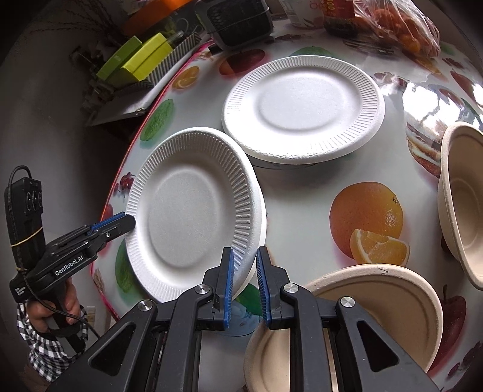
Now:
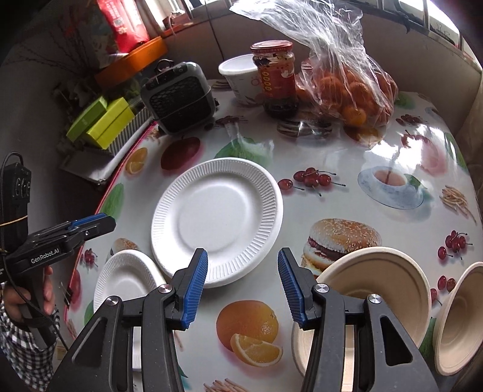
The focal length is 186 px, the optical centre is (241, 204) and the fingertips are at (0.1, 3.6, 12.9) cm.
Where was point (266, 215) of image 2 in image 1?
[366, 101]
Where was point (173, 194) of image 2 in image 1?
[247, 85]
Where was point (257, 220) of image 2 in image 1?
[357, 104]
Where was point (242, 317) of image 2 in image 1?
[361, 204]
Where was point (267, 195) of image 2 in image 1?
[363, 84]
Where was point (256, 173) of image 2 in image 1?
[345, 67]
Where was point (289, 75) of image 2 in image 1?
[349, 0]
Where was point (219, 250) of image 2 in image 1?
[316, 128]
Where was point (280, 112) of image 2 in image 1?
[343, 31]
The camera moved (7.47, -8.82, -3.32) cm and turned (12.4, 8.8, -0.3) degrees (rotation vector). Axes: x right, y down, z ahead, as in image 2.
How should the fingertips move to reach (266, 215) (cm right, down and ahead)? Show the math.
In image 1: (366, 101)
Lens distortion: too large to triangulate
Depth by eye ≈ 20.1 cm
Right of the camera = (x − centre x) × depth / focal length = (266 − 241) × 20.1 / 186 = 2.7 cm
Down from the camera = (y − centre y) × depth / focal length = (215 − 204) × 20.1 / 186 = 1.2 cm
From the fingertips = (right, down, depth) − fingertips = (2.7, 1.2, 20.1) − (0.1, 3.6, 12.9) = (2.6, -2.4, 7.2) cm
Would the fingertips close on that exact spot? no
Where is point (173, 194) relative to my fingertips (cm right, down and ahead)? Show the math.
In image 1: (247, 85)
Lens distortion: too large to triangulate
Depth by eye ≈ 25.8 cm
Right of the camera ≈ -9.8 cm
Down from the camera ≈ -1.6 cm
From the fingertips = (right, down, depth) − fingertips = (-9.8, -1.6, 25.8) − (0.1, 3.6, 12.9) = (-9.9, -5.2, 12.9) cm
Would the fingertips close on that exact spot? no
